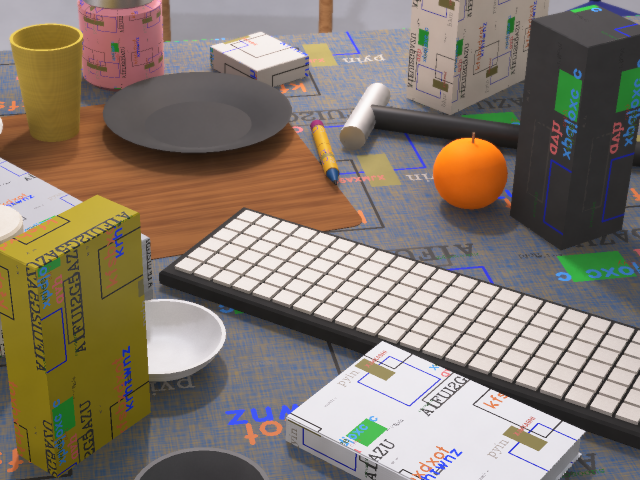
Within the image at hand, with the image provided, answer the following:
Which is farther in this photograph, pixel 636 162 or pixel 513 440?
pixel 636 162

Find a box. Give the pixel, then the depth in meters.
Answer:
(260, 59), 1.442 meters

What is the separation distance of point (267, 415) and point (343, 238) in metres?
0.236

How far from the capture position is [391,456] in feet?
2.890

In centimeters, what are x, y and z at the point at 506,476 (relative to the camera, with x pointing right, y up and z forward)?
(12.3, -15.6, 86.6)

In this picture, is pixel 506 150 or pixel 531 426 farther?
pixel 506 150

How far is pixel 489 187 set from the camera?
46.60 inches

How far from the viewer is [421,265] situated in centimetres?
109.7

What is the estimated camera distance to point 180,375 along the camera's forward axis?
95.8 centimetres

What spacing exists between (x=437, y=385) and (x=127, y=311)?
23.1 cm

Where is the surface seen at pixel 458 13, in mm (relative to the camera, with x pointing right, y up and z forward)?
(141, 230, 1332)

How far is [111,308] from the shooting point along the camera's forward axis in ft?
2.861

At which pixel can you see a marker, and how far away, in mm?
[325,151], 1281 mm

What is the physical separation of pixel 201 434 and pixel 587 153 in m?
0.421

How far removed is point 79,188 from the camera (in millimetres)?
1234

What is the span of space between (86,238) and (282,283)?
0.266m

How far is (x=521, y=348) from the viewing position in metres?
0.997

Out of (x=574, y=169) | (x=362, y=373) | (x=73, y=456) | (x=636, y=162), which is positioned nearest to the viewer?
(x=73, y=456)

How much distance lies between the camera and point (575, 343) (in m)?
1.005
